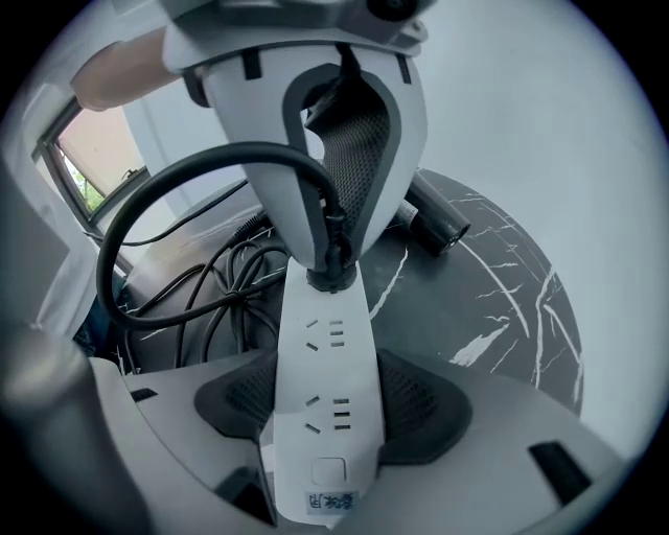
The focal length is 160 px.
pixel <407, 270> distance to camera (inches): 5.7
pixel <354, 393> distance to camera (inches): 2.5
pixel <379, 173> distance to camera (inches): 3.0
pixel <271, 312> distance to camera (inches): 4.9
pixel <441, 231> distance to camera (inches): 5.0
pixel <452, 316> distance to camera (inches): 4.4
